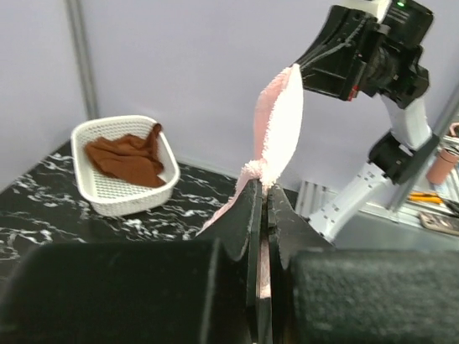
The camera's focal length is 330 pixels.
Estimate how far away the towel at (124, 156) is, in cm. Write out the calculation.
Real span ≈ 18.7 cm
Edges: (89, 159), (157, 155)
Span in pixels = √((157 − 89)² + (159 − 155)²) = 68 px
Distance from the camera = focal length × real span ÷ span in pixels = 330 × 18.7 ÷ 68 = 90.8 cm
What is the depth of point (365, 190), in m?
0.692
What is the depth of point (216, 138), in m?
1.041
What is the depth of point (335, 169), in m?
1.014
